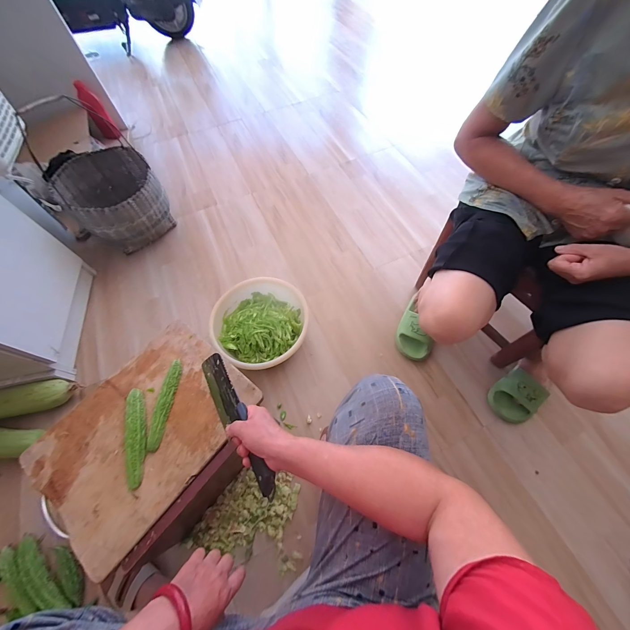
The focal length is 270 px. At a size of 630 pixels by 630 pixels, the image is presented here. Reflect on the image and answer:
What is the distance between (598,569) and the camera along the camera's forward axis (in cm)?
60.5

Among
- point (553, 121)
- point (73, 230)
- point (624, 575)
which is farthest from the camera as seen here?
point (73, 230)

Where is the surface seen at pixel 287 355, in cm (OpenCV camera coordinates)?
(-7.6, 11.5, 75.7)

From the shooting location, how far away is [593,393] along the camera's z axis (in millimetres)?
421

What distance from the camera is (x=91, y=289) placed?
929mm

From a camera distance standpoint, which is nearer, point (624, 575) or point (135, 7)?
point (624, 575)

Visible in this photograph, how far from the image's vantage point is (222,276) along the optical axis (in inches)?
39.11

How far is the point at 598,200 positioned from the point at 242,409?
679 millimetres

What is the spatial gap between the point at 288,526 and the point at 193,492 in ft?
0.942

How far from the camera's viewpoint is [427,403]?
0.772 meters

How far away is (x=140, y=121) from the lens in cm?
140.5

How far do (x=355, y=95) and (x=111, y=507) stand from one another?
78.63 inches

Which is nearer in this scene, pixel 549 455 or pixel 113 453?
pixel 113 453

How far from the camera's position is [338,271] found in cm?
99.1

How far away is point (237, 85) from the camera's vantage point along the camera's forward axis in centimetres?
153.4

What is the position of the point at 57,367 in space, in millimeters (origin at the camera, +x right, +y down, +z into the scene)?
(-738, 150, 769)

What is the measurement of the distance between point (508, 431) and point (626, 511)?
0.904ft

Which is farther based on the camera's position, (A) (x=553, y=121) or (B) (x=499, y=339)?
(B) (x=499, y=339)

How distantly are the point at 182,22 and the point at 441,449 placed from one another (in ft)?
8.683

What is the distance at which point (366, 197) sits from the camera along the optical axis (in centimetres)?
114.5

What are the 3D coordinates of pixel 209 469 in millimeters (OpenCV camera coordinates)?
(-204, 297, 518)

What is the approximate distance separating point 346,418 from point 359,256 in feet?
2.365

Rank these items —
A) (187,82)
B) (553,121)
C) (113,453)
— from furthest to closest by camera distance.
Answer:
(187,82)
(113,453)
(553,121)
